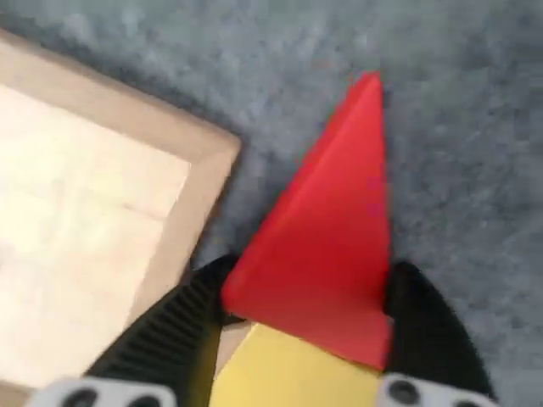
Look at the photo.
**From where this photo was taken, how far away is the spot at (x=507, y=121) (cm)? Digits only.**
9.9

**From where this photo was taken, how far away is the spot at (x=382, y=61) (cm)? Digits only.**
9.3

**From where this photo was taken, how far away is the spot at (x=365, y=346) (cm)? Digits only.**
11.9

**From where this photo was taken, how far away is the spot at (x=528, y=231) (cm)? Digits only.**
11.2

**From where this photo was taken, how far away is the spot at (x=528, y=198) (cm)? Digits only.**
10.8

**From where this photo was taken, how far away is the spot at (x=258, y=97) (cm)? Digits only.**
9.6

